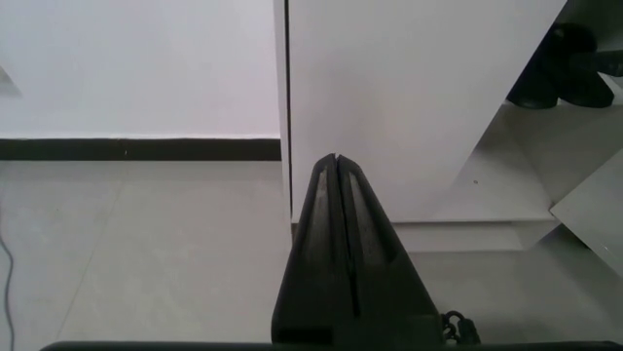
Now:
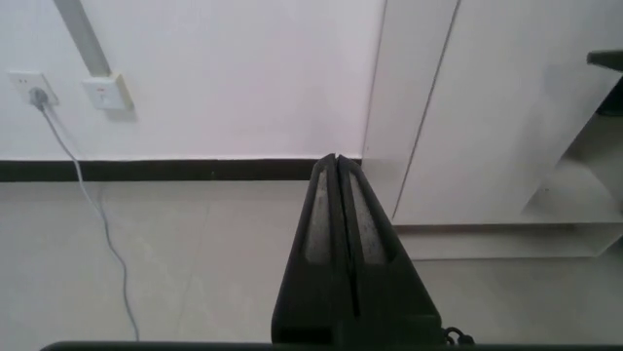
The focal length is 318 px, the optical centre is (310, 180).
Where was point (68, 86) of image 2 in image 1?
out of view
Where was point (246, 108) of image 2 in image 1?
[142, 81]
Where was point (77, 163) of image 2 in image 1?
out of view
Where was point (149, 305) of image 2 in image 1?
[32, 301]
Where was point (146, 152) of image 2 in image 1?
[43, 129]
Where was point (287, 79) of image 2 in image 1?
[181, 46]
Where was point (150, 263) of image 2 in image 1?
[41, 254]
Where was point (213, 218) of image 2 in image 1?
[120, 204]
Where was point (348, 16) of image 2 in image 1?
out of view
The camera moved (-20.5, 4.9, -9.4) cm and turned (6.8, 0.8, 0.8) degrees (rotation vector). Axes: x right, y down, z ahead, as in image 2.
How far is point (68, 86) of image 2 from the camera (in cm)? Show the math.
Match in image 1: out of view, so can't triangulate
Estimated depth: about 69.4 cm
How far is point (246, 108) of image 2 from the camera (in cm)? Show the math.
Match in image 1: (142, 81)
Lens distortion: small
Without the rotation = (142, 81) rotated by (-6.8, -0.8, -0.8) degrees = (140, 123)
Shift in x = 140 - 246 = -106 px
Pixels from centre = 140 - 310 = -170 px
Depth = (focal length * move right - pixels from centre * move ahead) / shift = (318 * (-20.5) - (-170) * (-9.4)) / (-106) = (-6519 - 1598) / (-106) = -8117 / (-106) = 76.6 cm
